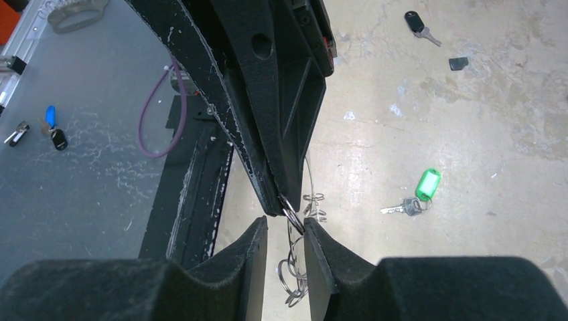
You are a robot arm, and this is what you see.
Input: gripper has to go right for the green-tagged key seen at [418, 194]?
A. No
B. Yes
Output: B
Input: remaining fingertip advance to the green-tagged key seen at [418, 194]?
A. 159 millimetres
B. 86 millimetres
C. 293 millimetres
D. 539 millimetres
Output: A
